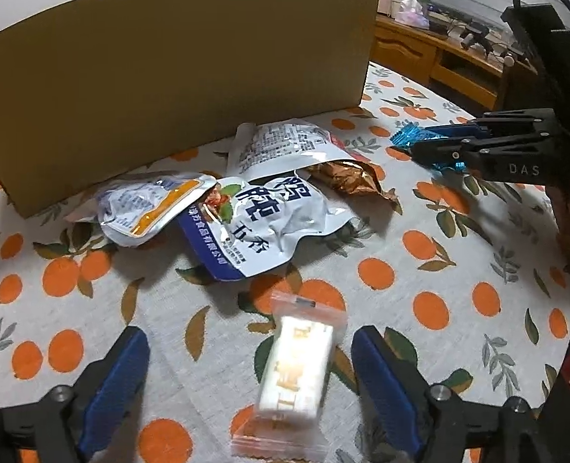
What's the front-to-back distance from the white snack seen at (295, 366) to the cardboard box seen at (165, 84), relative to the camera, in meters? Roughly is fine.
My estimate is 0.06 m.
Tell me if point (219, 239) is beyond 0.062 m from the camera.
Yep.
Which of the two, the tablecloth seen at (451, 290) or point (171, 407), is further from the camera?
My answer is the tablecloth seen at (451, 290).
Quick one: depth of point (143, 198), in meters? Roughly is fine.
It's 0.14 m away.
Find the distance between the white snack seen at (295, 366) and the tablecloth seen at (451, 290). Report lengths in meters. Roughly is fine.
About 0.10 m, straight-line.
